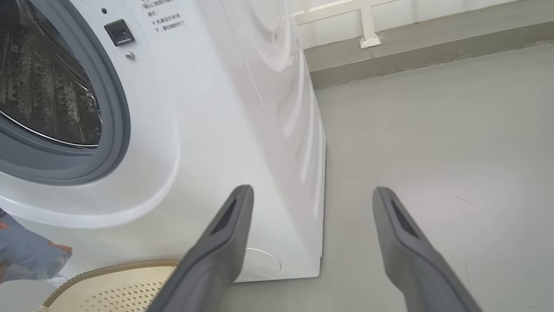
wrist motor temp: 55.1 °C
Straight-line distance, the spot at pixel (17, 43) to the cream basket seen at (94, 275) (millimetres)?
Answer:
447 millimetres or so.
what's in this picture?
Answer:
Two grey gripper fingers point toward a white front-loading washing machine, with a cream basket at the lower left and bare grey floor on the right.
Depth of the cream basket seen at (94, 275) from the viewer (millimetres)?
Answer:
It's roughly 511 millimetres from the lens.
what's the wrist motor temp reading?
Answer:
55.1 °C
Identify the one closer to the camera: the spot at pixel (249, 177) or the spot at pixel (545, 117).
Answer:
The spot at pixel (249, 177), by the look of it.
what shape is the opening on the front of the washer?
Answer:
round
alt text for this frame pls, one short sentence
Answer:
A gripper camera view of a white washing machine on a grey floor.
